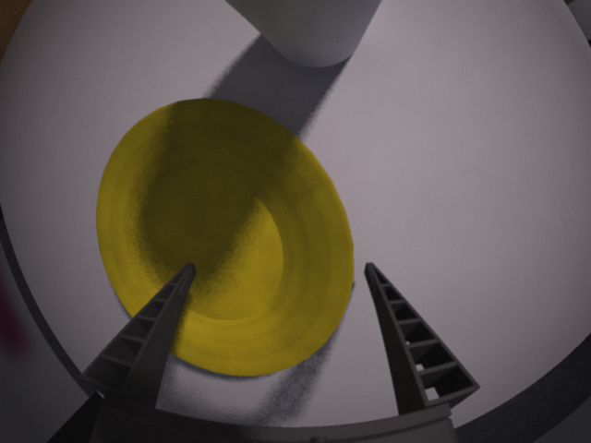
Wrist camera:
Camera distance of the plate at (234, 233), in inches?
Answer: 6.2
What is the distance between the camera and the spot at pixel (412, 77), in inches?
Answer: 4.8
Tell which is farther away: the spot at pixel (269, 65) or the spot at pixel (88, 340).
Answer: spot at pixel (88, 340)
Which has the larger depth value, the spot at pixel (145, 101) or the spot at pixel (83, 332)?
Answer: spot at pixel (83, 332)
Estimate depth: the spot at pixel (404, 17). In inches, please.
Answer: 4.3
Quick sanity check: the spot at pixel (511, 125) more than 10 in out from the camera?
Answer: no
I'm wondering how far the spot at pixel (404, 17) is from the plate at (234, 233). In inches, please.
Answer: 7.5
